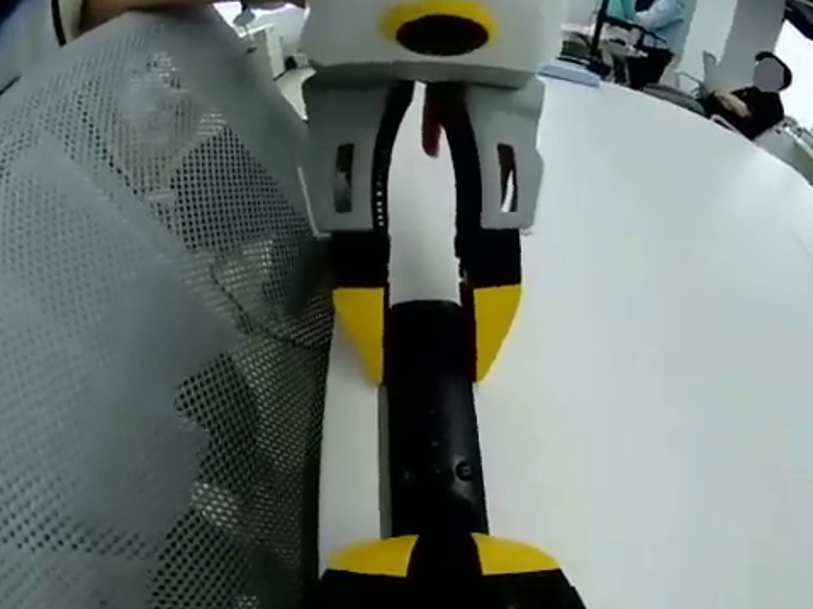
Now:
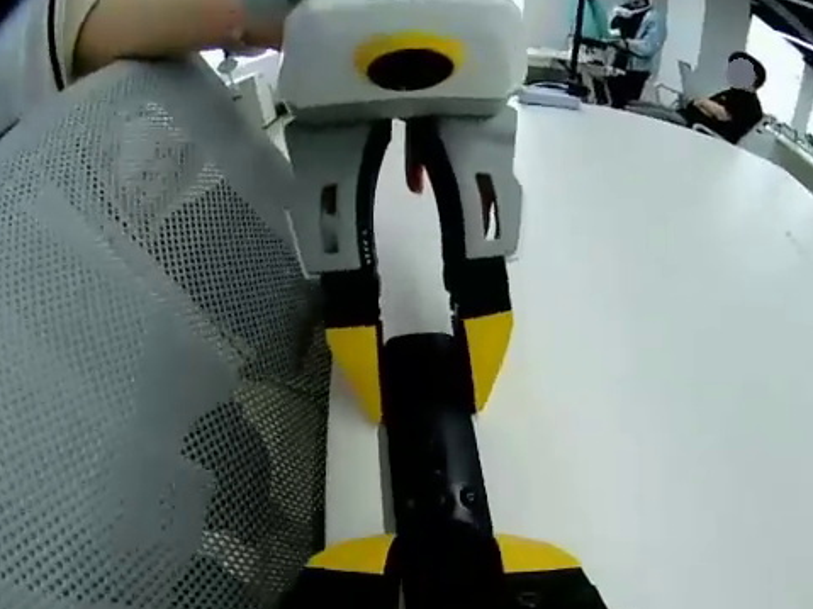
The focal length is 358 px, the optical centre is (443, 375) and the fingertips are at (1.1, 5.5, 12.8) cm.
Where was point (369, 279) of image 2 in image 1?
[380, 240]
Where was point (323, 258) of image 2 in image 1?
[334, 217]
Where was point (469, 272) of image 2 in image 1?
[482, 242]
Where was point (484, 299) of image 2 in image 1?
[495, 270]
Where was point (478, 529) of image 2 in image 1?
[472, 504]
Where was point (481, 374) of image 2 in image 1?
[485, 344]
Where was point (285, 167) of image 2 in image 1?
[298, 121]
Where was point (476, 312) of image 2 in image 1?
[485, 283]
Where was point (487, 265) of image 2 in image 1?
[501, 237]
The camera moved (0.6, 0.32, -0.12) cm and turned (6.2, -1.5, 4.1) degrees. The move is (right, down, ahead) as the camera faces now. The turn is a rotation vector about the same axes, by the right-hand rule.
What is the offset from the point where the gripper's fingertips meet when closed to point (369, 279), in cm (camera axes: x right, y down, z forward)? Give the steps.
In image 1: (380, 240)
Lens distortion: small
Without the rotation = (380, 240) rotated by (-6.2, 1.5, -4.1) degrees = (384, 287)
Shift in x = 384 - 369 = 15 px
Pixels from centre = 384 - 443 = -59 px
Depth = (focal length · move right - pixels from centre · move ahead) / shift = (358 · 0.6 - (-59) · (-0.12)) / 15 = (214.8 - 7.08) / 15 = 207.72 / 15 = 13.8 cm
Right of the camera ≈ -3.0 cm
Down from the camera ≈ -3.9 cm
Offset = (right, down, depth) - fingertips = (-3.0, -3.9, 13.8) - (1.1, 5.5, 12.8) = (-4.1, -9.4, 1.0) cm
Between the fingers? no
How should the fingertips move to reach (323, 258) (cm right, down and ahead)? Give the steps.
In image 1: (334, 217)
Lens distortion: too large to triangulate
Depth ≈ 13.3 cm
Right of the camera ≈ -4.8 cm
Down from the camera ≈ -4.7 cm
Offset = (right, down, depth) - fingertips = (-4.8, -4.7, 13.3) - (1.1, 5.5, 12.8) = (-5.9, -10.2, 0.5) cm
Between the fingers? no
